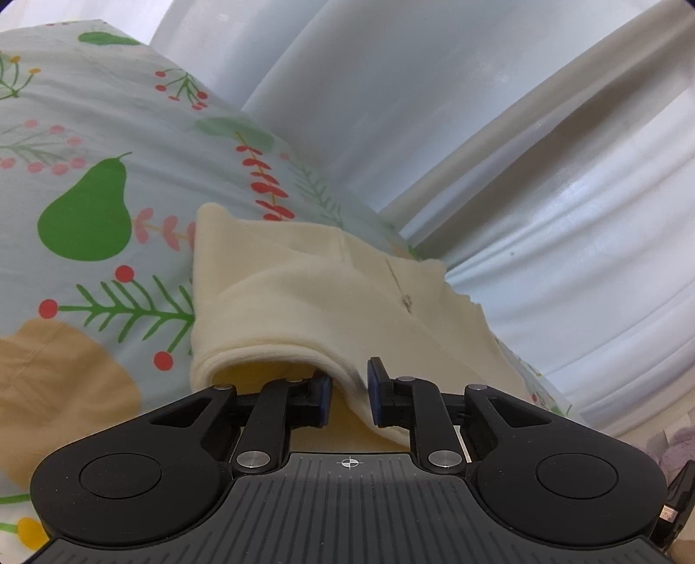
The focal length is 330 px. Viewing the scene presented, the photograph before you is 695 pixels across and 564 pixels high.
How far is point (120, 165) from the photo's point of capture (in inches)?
6.51

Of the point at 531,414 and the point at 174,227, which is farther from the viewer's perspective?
the point at 174,227

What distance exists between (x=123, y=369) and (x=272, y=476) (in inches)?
4.03

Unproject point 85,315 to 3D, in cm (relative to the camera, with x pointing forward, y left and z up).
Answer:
(11.2, 12.1, -1.2)

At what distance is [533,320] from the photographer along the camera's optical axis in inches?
18.91

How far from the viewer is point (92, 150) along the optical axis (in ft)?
0.50

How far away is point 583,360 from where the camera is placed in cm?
51.0

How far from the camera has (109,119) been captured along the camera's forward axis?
174 mm

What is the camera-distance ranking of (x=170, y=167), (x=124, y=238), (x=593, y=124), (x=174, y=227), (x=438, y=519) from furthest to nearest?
(x=593, y=124), (x=170, y=167), (x=174, y=227), (x=124, y=238), (x=438, y=519)

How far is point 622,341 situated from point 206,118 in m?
0.73

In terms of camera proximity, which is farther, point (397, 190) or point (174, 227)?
point (397, 190)

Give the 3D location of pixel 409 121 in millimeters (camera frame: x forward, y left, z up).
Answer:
(316, -64, 180)

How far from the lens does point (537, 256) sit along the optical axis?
398 mm

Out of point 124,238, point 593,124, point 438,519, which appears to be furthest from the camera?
point 593,124

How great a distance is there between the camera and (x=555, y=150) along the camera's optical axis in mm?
307

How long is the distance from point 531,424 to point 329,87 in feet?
1.11

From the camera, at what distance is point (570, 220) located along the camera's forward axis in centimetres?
35.0

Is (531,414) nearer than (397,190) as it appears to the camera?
Yes

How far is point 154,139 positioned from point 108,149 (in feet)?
0.14

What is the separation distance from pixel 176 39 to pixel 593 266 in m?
0.64

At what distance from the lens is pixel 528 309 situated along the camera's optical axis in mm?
467

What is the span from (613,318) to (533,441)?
0.56 metres

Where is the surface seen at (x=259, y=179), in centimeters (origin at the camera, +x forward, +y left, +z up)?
(25.4, 7.6, 9.0)
